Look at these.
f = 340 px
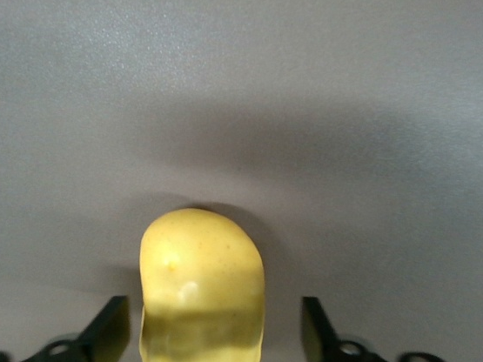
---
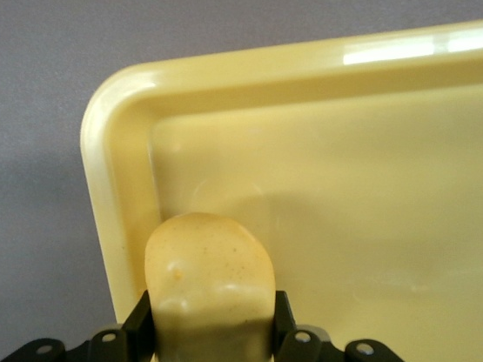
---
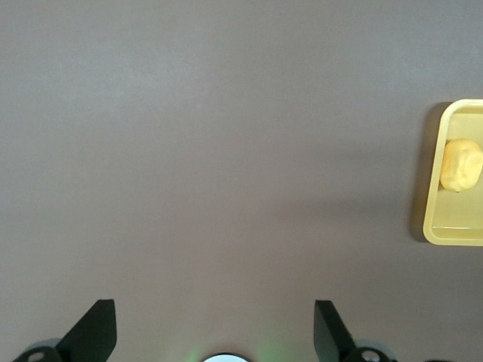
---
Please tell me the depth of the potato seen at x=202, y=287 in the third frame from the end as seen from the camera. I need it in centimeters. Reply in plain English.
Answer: Approximately 12.2 centimetres.
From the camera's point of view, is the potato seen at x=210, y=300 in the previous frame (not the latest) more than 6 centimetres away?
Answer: yes
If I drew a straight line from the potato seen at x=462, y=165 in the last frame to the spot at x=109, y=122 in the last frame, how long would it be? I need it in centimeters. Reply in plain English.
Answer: Roughly 63.2 centimetres.
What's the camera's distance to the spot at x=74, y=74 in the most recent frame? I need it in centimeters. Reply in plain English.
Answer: Roughly 60.9 centimetres from the viewpoint.
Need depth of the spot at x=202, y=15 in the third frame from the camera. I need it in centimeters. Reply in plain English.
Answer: About 58.0 centimetres from the camera.
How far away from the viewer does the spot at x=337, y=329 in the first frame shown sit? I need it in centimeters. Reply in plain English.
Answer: Around 17.9 centimetres.
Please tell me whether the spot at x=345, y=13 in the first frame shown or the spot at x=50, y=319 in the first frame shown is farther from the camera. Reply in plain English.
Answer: That would be the spot at x=50, y=319 in the first frame shown.
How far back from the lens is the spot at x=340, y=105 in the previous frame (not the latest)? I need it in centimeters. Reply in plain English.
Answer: Maybe 18.5 centimetres.
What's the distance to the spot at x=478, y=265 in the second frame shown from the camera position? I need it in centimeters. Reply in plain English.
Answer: Approximately 19.3 centimetres.
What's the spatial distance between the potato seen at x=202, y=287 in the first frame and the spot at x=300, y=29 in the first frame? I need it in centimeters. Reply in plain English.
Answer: Roughly 11.2 centimetres.
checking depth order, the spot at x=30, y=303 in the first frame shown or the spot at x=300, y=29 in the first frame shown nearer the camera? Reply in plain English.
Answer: The spot at x=300, y=29 in the first frame shown is the nearer one.
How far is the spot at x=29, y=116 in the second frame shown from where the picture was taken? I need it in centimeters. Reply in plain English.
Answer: 20.0 centimetres.
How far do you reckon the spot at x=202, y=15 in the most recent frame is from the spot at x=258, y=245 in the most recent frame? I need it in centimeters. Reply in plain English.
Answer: Looks like 42.9 centimetres.
